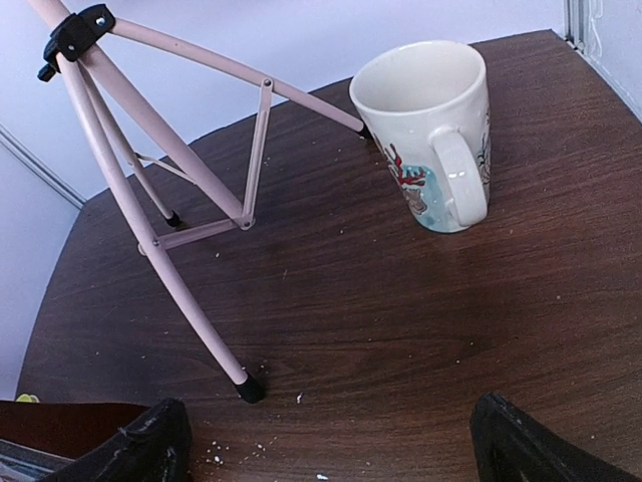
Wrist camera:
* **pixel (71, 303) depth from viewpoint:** 20.2 in
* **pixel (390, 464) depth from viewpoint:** 7.9 in
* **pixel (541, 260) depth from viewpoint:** 9.2 in
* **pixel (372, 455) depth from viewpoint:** 8.3 in
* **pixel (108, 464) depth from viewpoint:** 2.1 in
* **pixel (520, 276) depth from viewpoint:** 9.3 in
